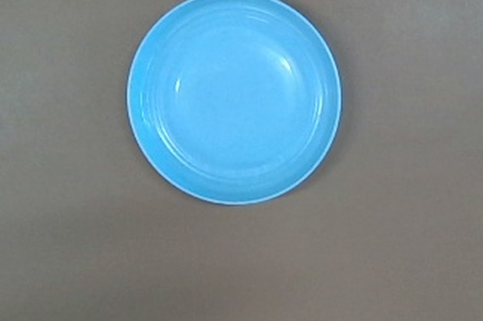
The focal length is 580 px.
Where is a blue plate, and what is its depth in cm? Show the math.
Pixel: (235, 79)
Edge pixels: (127, 97), (340, 97)
Span in pixels = 340 − 127 = 213 px
Real span ≈ 19.5 cm
Distance = focal length × real span ÷ span in pixels = 580 × 19.5 ÷ 213 = 53.1 cm
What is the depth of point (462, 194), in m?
0.571
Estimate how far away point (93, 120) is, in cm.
56.0
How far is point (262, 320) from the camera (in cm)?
58.9
